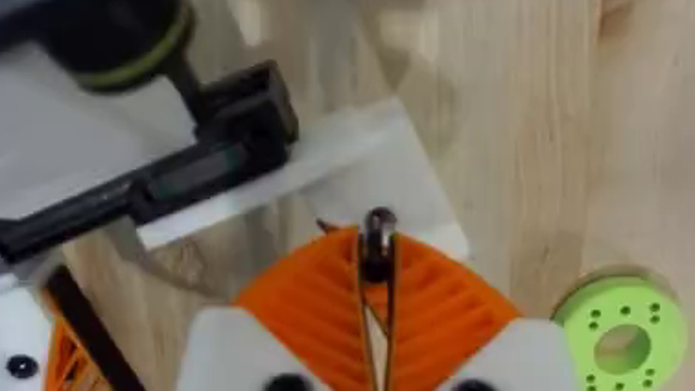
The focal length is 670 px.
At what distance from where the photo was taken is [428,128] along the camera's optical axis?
0.390 metres

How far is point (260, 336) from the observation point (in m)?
0.133

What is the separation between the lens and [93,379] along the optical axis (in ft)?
0.840

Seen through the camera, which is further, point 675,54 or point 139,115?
point 675,54

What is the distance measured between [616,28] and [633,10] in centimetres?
1.3

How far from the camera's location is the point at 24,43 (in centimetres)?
7.4

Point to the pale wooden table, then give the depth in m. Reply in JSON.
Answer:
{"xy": [690, 222], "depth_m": 0.419}

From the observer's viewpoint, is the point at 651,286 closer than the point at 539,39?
No

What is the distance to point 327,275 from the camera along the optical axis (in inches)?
6.06

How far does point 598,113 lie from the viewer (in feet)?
1.286

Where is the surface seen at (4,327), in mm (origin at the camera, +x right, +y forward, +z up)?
(-113, 224, -44)

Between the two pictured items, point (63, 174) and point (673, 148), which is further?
point (673, 148)

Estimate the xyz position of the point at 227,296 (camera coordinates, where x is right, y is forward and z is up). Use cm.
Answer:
(-7.4, 41.9, -6.3)

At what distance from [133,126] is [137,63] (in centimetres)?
8.1

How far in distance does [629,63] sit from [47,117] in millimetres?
337

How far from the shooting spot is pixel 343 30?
1.211ft

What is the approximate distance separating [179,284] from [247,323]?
292 millimetres

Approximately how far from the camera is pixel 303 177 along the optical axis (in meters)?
0.198

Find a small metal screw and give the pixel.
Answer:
(376, 229)
